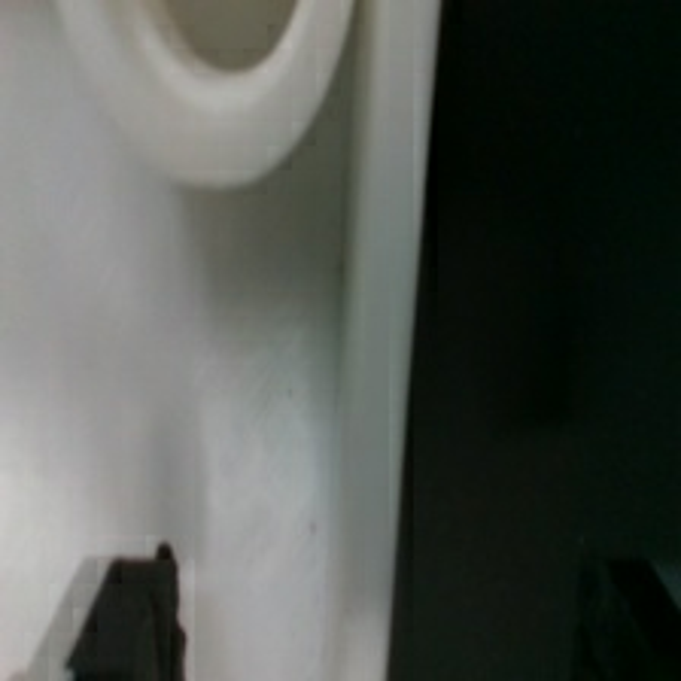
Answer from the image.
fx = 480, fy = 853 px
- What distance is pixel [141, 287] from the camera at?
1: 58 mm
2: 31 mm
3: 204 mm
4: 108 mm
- 4: 108 mm
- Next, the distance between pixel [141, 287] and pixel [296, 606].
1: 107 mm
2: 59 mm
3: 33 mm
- 2: 59 mm
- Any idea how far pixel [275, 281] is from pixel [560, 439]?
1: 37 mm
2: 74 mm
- 2: 74 mm
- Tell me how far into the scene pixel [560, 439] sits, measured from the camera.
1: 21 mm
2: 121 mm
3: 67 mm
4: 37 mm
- 2: 121 mm
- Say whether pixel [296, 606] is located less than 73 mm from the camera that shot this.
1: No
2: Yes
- 1: No
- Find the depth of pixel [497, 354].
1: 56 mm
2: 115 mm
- 2: 115 mm
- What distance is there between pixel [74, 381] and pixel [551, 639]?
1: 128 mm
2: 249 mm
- 1: 128 mm
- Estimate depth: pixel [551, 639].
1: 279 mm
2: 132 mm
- 2: 132 mm
